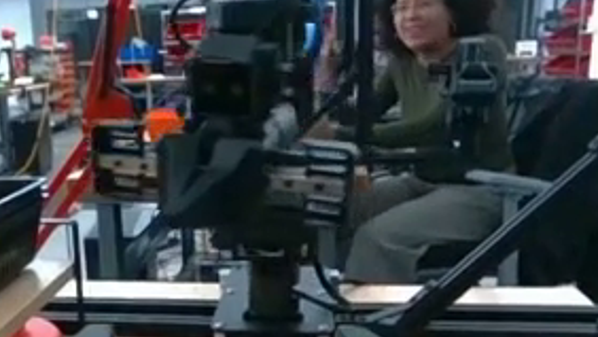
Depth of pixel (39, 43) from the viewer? 4.881 m
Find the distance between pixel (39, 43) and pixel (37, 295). 4.861 m
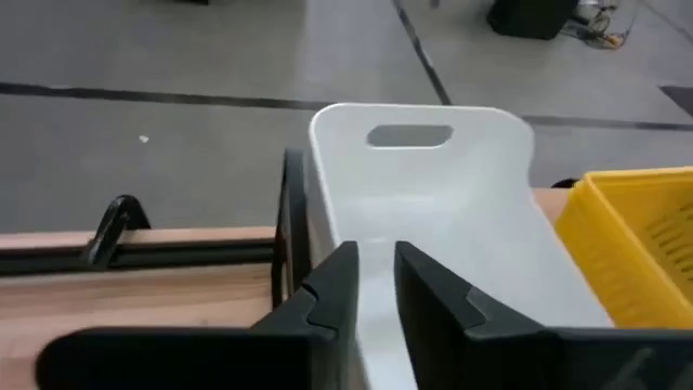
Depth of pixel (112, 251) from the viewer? 0.336 m
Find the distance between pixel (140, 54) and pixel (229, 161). 0.904 m
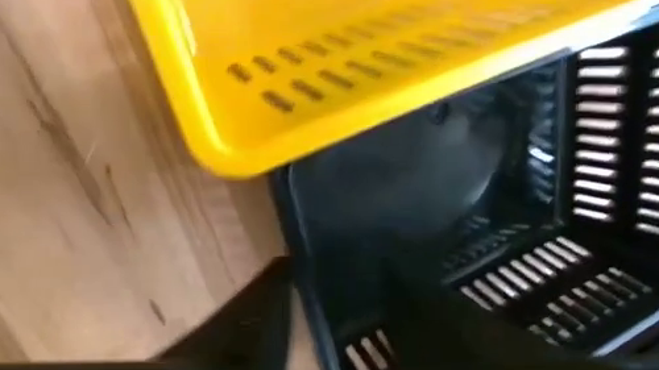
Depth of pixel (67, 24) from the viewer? 0.103 m
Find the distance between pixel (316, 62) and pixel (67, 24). 0.063 m
